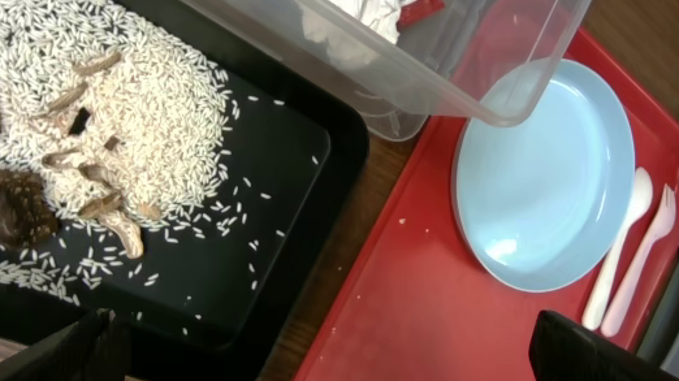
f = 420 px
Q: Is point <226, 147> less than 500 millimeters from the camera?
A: Yes
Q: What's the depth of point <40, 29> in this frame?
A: 220 millimeters
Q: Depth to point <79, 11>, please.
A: 226 millimeters
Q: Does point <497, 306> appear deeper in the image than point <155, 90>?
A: Yes
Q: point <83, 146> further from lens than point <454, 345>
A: No
